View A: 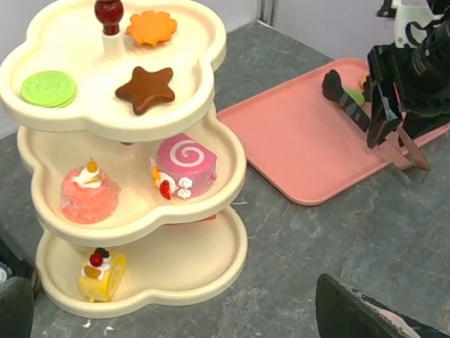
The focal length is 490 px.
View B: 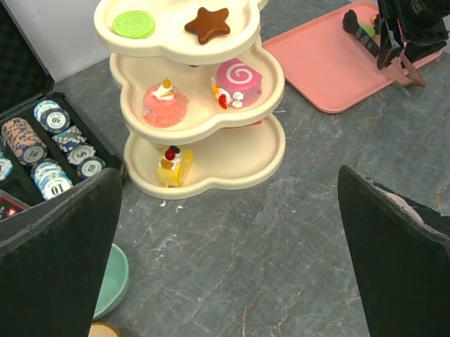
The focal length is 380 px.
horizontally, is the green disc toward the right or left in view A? left
